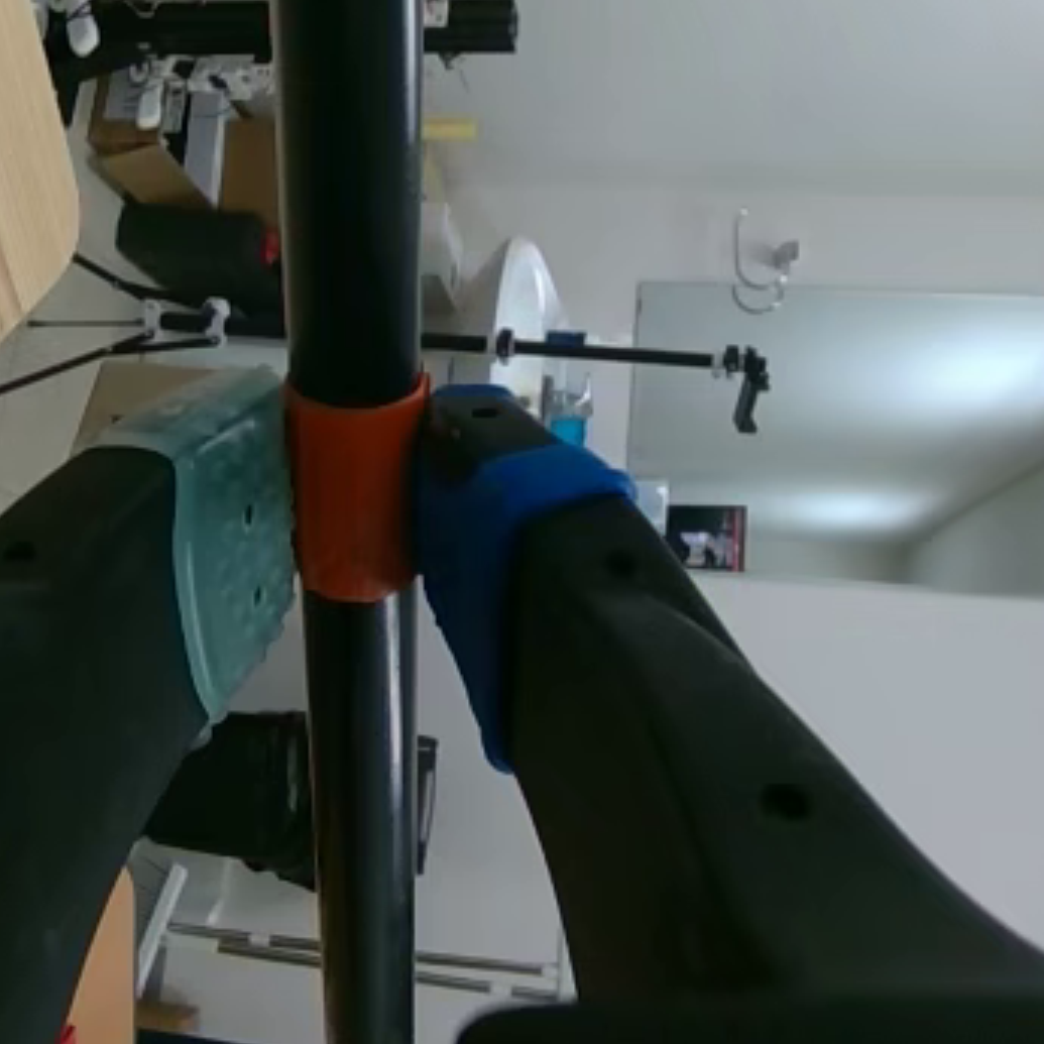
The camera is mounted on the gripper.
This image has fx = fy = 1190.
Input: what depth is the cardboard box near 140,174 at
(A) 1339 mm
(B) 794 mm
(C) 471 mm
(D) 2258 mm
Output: D
